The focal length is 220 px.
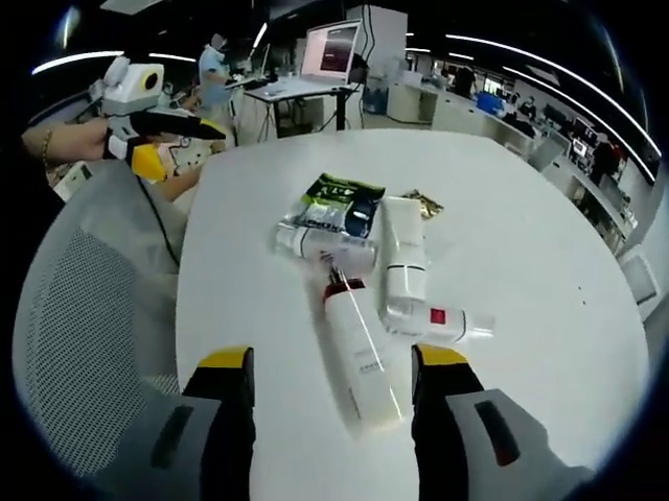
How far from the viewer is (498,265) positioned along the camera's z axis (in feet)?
0.830

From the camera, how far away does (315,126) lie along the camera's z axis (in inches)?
78.99

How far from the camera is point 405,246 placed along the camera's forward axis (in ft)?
0.775

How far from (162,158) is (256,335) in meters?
0.720

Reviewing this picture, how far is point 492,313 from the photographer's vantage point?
20.5 centimetres

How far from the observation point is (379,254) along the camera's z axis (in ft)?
0.872

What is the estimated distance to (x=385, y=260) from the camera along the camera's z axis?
0.235 metres

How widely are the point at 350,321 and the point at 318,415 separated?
8.8cm

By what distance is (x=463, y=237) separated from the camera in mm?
290

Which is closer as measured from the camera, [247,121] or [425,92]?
[247,121]

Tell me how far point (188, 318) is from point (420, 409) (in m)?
0.237

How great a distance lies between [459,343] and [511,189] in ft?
1.579

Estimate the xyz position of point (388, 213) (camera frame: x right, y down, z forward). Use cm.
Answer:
(8.0, -5.4, 30.2)

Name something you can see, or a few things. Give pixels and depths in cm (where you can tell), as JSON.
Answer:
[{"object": "white tube", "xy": [402, 256], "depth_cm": 22.7}, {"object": "red collar", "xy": [342, 287], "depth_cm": 19.1}, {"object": "white table", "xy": [544, 261]}]

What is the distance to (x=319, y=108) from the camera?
1.796 metres

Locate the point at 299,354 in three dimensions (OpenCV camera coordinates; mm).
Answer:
(-29, 94, 186)

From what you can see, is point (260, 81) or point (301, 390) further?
point (260, 81)

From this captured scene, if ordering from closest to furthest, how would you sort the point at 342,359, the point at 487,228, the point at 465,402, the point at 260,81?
the point at 465,402 < the point at 342,359 < the point at 487,228 < the point at 260,81
